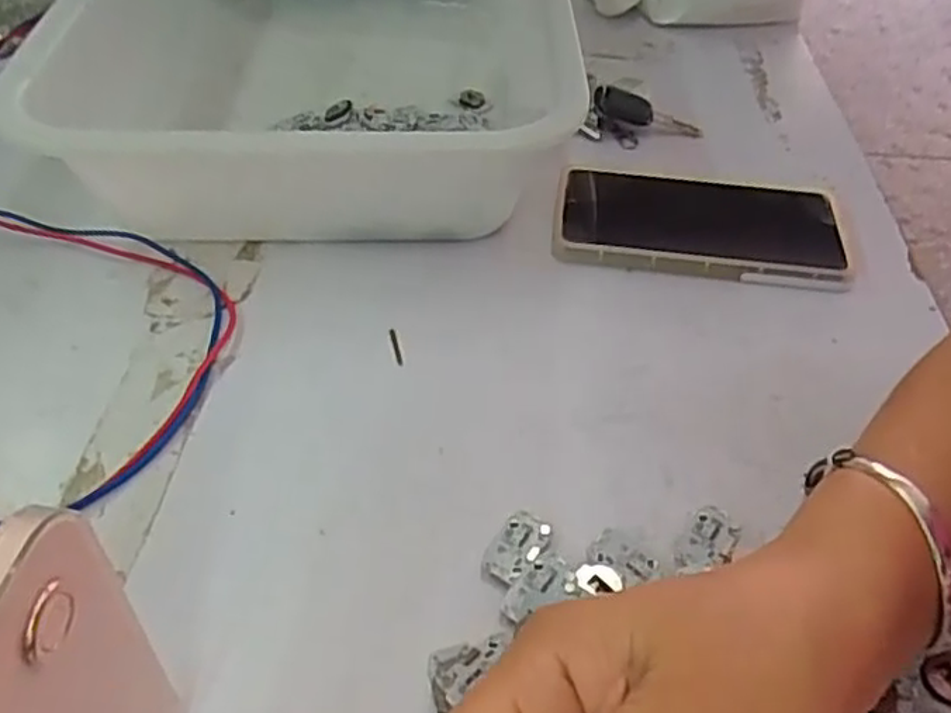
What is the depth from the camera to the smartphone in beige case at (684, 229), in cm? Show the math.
Edge pixels: (557, 216), (847, 244)
Physical span parallel to the image plane ≈ 17.1 cm
Apparent span = sqrt((847 - 557)^2 + (244 - 216)^2) = 291 px
Focal length ≈ 830 px
Depth = focal length * physical span / apparent span = 830 * 17.1 / 291 = 48.8 cm
